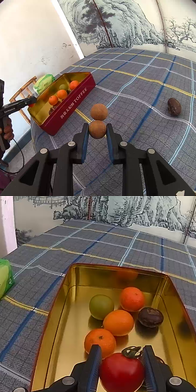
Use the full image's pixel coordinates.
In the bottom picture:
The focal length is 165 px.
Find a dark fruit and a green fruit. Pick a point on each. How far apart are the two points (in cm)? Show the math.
Dark fruit: at (150, 317), depth ≈ 24.0 cm
Green fruit: at (101, 307), depth ≈ 23.1 cm
Offset across the image ≈ 7.3 cm
Depth offset = 24.0 - 23.1 = 0.9 cm
Total distance = √(offset across the image² + depth offset²) = √(7.3² + 0.9²) = 7.4 cm
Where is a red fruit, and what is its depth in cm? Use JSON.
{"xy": [121, 373], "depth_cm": 9.9}
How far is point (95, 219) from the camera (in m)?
0.740
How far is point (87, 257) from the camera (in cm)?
39.8
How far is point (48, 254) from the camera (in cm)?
38.2
